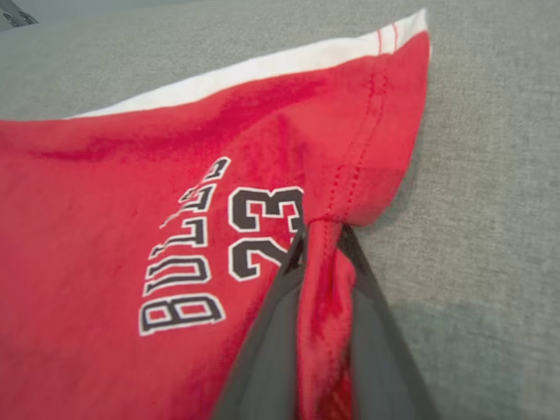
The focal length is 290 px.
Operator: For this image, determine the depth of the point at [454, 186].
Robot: Roughly 3.6 inches from the viewpoint.
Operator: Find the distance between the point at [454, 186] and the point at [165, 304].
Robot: Estimated: 4.0 inches.
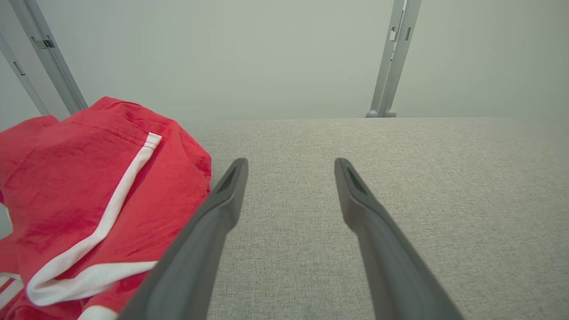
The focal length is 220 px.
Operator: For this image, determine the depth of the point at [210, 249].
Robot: Roughly 2.6 inches from the viewpoint.
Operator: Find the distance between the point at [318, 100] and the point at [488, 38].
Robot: Estimated: 21.7 inches.
